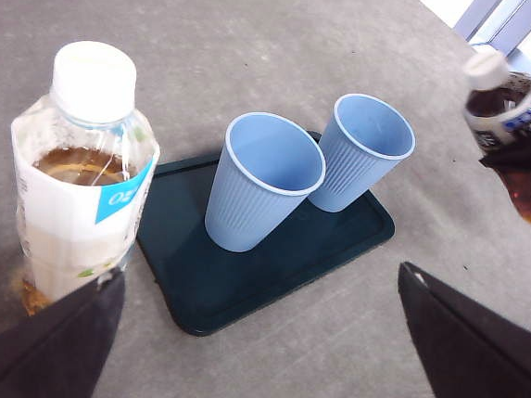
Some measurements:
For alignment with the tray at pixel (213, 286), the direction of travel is left.
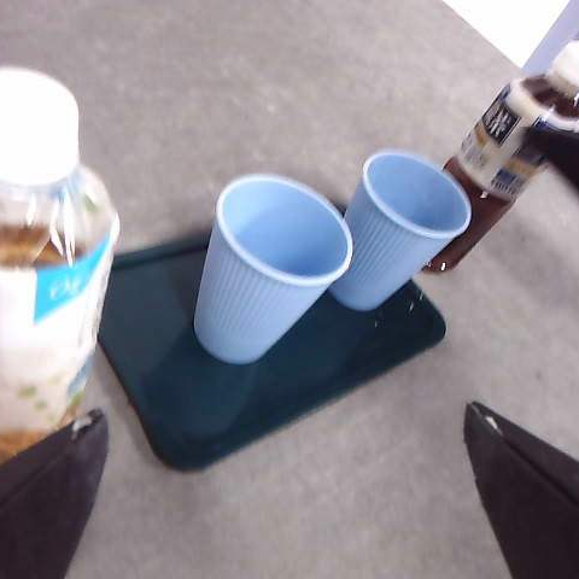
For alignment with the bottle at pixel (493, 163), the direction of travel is right.
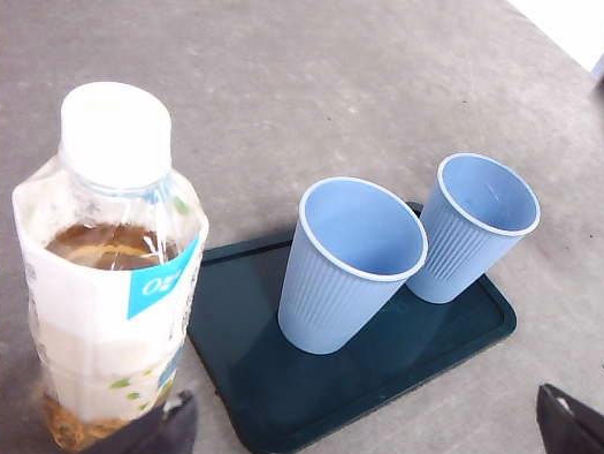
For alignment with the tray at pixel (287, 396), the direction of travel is left.
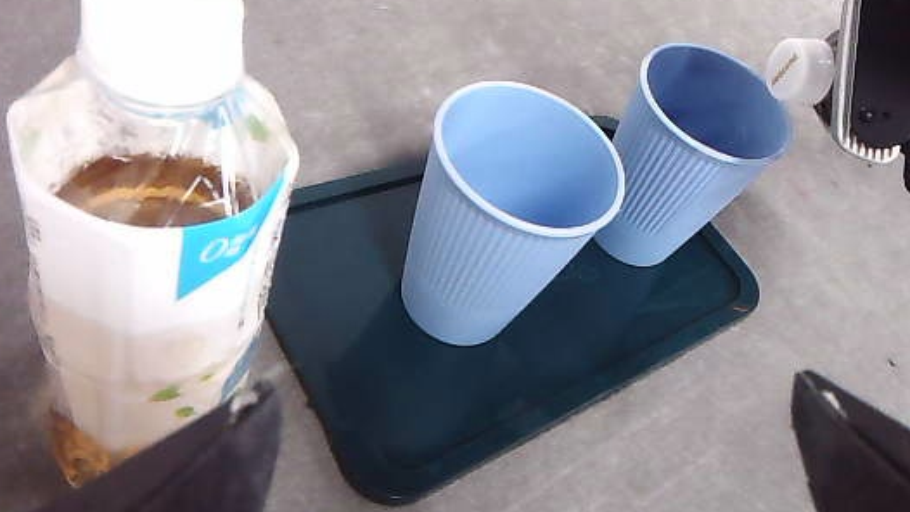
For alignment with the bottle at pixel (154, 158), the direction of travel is left.
